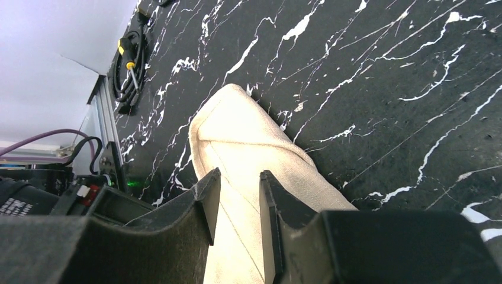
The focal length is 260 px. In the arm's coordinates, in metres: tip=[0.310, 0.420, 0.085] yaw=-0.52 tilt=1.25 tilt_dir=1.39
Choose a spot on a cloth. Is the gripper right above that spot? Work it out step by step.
Cloth: pixel (239, 142)
Going straight down, the gripper lands at: (289, 180)
Offset right in the picture: about -0.043 m
Offset up in the picture: about 0.034 m
Picture right, in the arm's axes = (cos(yaw), sin(yaw)) = (cos(-0.52), sin(-0.52)) = (0.868, -0.497)
Picture up, in the arm's axes = (-sin(yaw), cos(yaw)) = (0.497, 0.868)
Move = offset right * picture right + offset up * picture up = -0.043 * (0.868, -0.497) + 0.034 * (0.497, 0.868) = (-0.020, 0.051) m
New position = tip + move = (0.310, 0.420) + (-0.020, 0.051) = (0.290, 0.471) m
Distance to move = sqrt((-0.020)^2 + 0.051^2) = 0.055 m
Lined up (within 0.02 m)? 0.055 >= 0.02, so no
